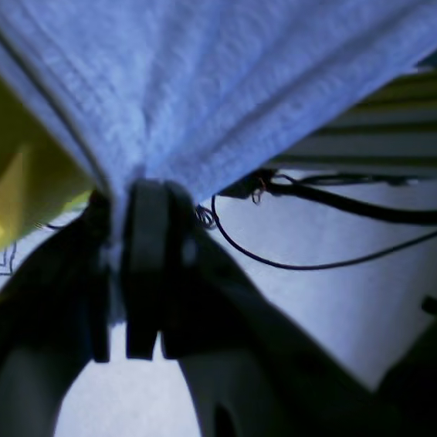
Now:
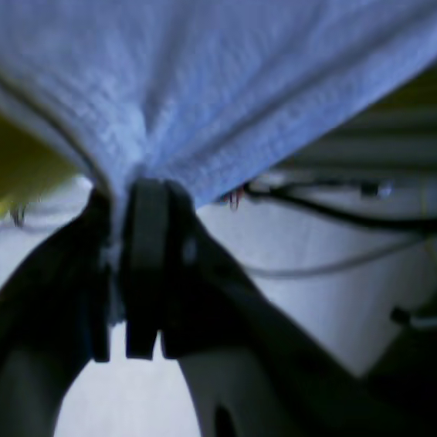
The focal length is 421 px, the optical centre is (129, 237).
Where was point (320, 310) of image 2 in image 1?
[347, 302]
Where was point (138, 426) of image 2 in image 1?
[158, 416]
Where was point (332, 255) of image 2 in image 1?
[358, 247]
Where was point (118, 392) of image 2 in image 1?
[138, 382]
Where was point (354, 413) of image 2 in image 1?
on the gripper
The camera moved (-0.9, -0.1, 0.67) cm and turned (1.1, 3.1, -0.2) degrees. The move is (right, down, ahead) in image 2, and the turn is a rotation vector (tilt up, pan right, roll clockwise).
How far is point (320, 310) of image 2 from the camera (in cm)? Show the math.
Same point in image 1: (347, 302)
Lens distortion: small
Corrected for the turn = (347, 302) rotated by (-1.1, -3.1, 0.2) degrees = (319, 309)
Disparity in x = 319 - 320 = -1 px, too small to triangulate
Depth: about 134.2 cm
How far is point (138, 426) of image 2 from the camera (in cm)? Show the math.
Same point in image 1: (158, 416)
Lens distortion: small
Corrected for the turn = (158, 416) rotated by (-1.1, -3.1, 0.2) degrees = (135, 425)
Disparity in x = 135 - 138 = -3 px, too small to triangulate
Depth: about 113.3 cm
